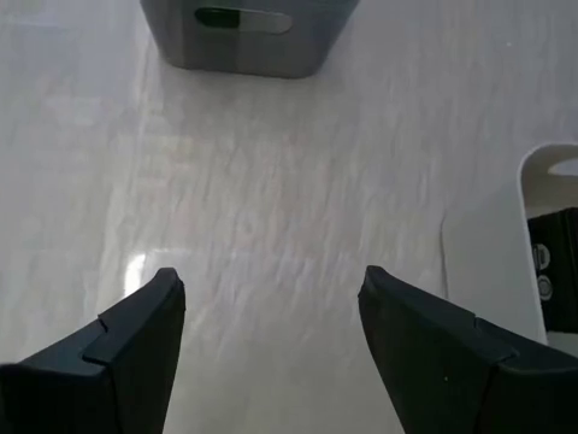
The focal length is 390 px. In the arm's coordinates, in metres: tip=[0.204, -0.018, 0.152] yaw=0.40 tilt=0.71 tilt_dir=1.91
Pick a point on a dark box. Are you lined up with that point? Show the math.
Dark box: at (572, 233)
Where the gripper would land if lowered vertically: (242, 332)
Offset right in the picture: about 0.148 m
Offset up in the picture: about 0.036 m
Picture right, in the arm's axes = (cos(yaw), sin(yaw)) = (cos(0.40), sin(0.40)) = (0.921, 0.389)
Picture up, in the arm's axes = (-sin(yaw), cos(yaw)) = (-0.389, 0.921)
Move = offset right * picture right + offset up * picture up = 0.148 * (0.921, 0.389) + 0.036 * (-0.389, 0.921) = (0.122, 0.091) m
Goal = tip + move = (0.204, -0.018) + (0.122, 0.091) = (0.326, 0.073) m
Distance to move = sqrt(0.122^2 + 0.091^2) = 0.152 m
Lined up (within 0.02 m)? 0.152 >= 0.02, so no
